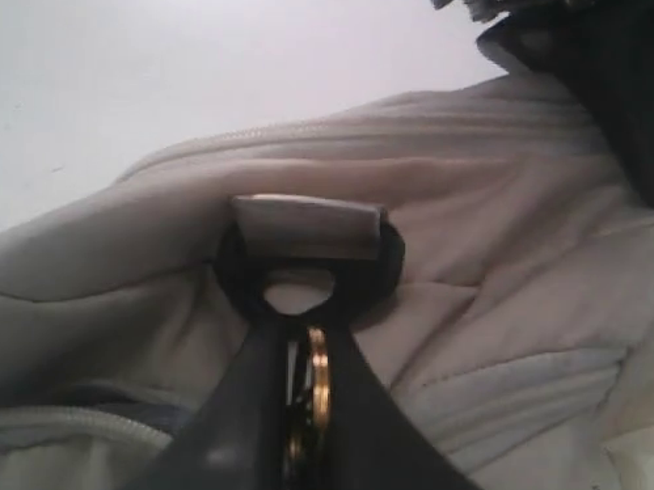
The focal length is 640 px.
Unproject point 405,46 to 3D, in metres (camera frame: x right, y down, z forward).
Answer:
(0.052, -0.132, 0.425)

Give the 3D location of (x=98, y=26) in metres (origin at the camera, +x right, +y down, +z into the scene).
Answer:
(-0.138, -0.132, 0.383)

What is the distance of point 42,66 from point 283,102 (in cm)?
14.0

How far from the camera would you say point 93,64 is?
37.0 centimetres

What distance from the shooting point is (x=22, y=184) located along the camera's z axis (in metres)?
0.329

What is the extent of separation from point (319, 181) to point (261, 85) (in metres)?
0.244

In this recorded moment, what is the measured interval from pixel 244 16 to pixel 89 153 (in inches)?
5.51

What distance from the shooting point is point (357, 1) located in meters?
0.435

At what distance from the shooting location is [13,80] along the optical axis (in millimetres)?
355

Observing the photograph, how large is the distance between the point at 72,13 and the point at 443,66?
0.236 metres

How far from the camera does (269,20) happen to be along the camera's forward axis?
412 millimetres

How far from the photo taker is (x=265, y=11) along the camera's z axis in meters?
0.415

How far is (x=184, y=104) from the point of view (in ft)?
1.216

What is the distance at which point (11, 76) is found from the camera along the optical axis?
1.168ft

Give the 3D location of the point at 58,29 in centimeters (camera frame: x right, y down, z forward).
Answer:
(-16.0, -12.9, 37.7)

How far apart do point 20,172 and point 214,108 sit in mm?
111

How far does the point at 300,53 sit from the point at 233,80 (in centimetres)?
5.0

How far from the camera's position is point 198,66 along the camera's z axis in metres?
0.385
